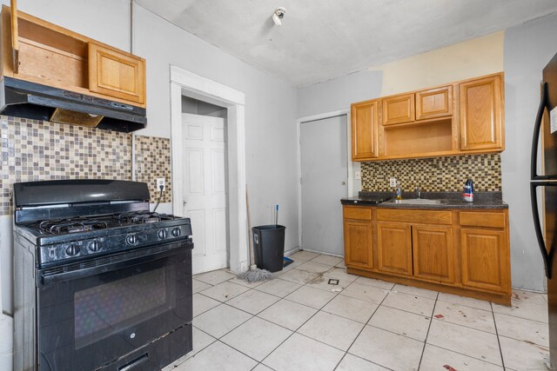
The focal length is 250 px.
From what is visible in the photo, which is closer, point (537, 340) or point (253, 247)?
point (537, 340)

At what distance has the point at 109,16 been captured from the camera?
206 cm

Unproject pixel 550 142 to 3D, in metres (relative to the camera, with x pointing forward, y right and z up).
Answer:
(1.35, 1.44, 0.23)

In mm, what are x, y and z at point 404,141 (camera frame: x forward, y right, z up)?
(3387, 1671, 590)

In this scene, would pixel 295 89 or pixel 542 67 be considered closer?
pixel 542 67

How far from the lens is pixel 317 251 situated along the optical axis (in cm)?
419

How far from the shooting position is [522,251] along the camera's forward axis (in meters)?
2.69

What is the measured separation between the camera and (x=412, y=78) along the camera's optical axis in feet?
10.8

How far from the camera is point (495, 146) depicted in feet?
8.52

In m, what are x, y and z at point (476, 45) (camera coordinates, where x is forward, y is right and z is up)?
(2.90, 2.25, 1.60)

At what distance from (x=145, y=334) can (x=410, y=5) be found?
3.34 m

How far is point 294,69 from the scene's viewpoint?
3.65 meters

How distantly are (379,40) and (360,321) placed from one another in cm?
297

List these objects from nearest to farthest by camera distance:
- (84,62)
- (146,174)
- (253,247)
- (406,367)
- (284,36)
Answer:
(406,367)
(84,62)
(146,174)
(284,36)
(253,247)

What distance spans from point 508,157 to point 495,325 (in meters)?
1.76

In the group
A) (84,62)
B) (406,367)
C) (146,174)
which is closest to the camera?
(406,367)

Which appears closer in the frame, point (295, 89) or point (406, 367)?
point (406, 367)

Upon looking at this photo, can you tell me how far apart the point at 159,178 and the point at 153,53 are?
3.84ft

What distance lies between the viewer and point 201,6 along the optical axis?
232cm

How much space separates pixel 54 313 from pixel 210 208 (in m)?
2.25

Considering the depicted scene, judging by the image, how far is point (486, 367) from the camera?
157 cm

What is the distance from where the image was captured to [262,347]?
71.5 inches

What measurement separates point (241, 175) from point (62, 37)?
81.7 inches
